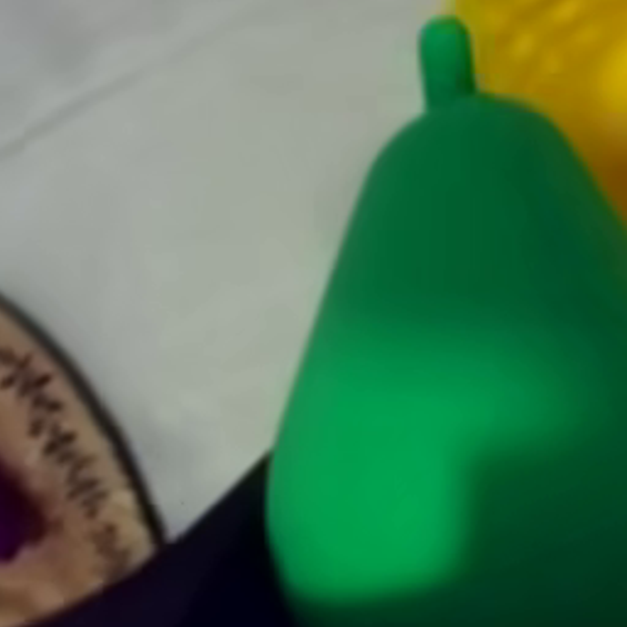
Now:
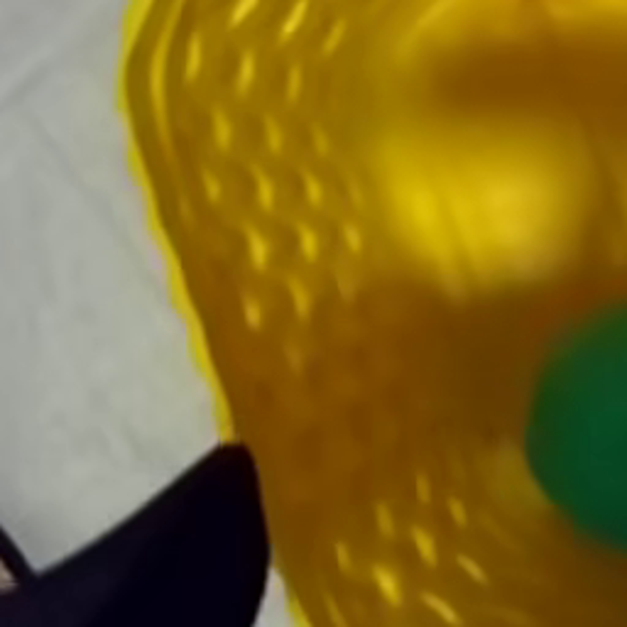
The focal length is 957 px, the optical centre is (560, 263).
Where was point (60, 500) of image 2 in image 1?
[188, 424]
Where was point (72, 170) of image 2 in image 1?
[284, 105]
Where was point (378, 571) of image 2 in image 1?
hidden
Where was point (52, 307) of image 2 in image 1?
[236, 229]
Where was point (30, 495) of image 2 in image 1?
[167, 406]
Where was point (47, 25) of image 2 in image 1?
out of view
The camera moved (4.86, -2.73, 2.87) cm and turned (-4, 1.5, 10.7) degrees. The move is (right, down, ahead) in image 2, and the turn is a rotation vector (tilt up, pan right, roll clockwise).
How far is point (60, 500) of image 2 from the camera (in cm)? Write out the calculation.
Match in image 1: (188, 424)
Lens distortion: too large to triangulate
Estimated depth ≈ 29.9 cm
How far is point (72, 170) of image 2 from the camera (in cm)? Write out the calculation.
Match in image 1: (284, 105)
Lens distortion: too large to triangulate
Estimated depth ≈ 29.6 cm
